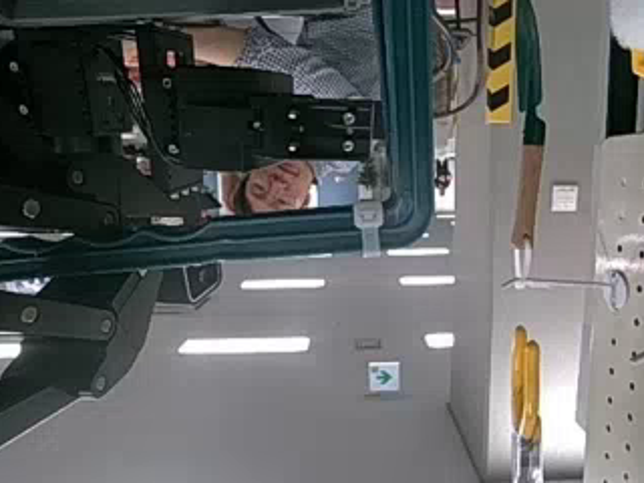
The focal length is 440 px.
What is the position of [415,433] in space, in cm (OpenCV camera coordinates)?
(62.9, 129.2, 286.2)

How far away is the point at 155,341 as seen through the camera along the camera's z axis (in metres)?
4.314

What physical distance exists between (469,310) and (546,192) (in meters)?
0.871

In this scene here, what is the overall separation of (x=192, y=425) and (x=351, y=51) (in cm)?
295.5

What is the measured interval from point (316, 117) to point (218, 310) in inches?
186.41

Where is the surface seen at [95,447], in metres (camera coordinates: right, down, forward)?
(-1.573, 1.446, 3.155)

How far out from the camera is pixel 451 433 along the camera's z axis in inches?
110.96

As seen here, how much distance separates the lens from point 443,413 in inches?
117.68

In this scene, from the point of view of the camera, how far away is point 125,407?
3.505m

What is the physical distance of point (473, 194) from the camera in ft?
7.945

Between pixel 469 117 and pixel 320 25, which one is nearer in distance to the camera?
pixel 320 25

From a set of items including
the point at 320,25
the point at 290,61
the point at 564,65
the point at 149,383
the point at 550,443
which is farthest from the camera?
the point at 149,383

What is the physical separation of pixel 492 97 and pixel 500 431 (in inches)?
66.57

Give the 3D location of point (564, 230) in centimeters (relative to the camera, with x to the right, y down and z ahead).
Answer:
(114.8, -5.3, 197.3)

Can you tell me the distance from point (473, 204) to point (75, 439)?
320.2cm

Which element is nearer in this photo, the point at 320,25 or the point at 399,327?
the point at 320,25

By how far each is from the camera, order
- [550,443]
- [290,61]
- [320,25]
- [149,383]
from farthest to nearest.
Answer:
1. [149,383]
2. [550,443]
3. [320,25]
4. [290,61]

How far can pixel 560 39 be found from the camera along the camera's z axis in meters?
1.831

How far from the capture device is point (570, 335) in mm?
2075

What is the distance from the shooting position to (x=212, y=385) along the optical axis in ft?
11.880

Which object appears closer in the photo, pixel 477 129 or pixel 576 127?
pixel 576 127

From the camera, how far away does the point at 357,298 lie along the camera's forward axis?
179.23 inches

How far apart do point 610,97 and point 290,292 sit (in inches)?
182.50
